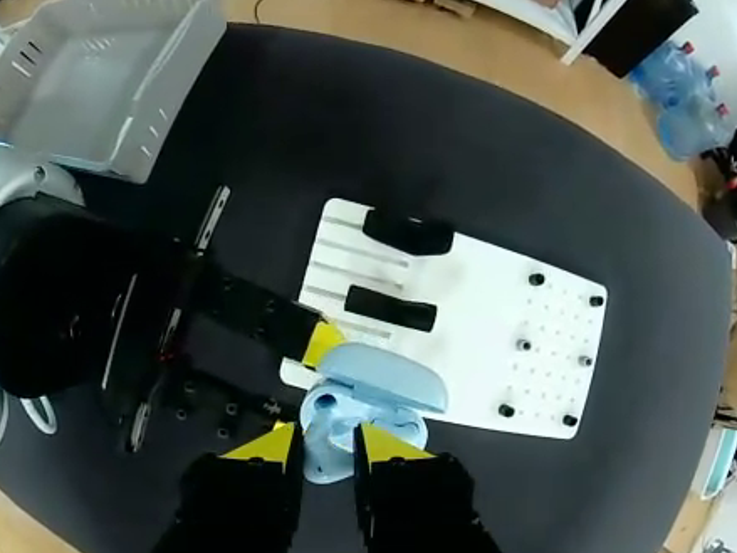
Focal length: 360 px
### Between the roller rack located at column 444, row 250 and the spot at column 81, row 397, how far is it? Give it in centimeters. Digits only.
Roller rack not found

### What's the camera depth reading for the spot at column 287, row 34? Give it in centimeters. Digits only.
32

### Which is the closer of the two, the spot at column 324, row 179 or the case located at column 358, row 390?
case located at column 358, row 390

